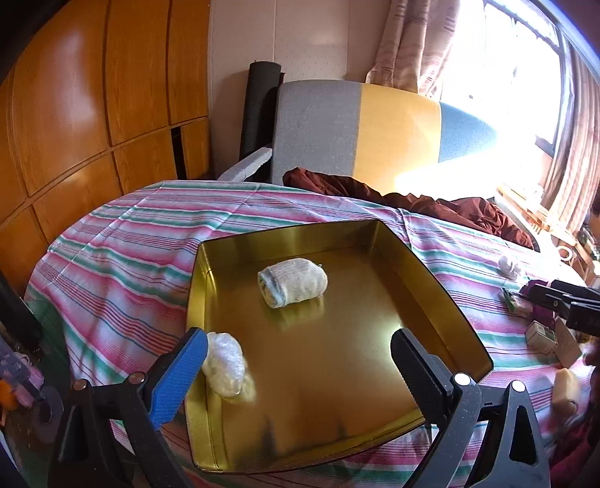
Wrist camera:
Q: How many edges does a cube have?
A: Twelve
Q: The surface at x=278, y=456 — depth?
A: 14.7 centimeters
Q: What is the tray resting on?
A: A striped, multicoloured cloth
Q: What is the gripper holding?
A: The gripper doesn't appear to be holding anything.
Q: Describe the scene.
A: A shiny gold tray holding two pale bundles sits on a striped cloth, with black gripper parts reaching in from the bottom edge. Assorted small items lie at the right side of the cloth. Behind it are a multicoloured chair back, wood panelling and a bright curtained window.
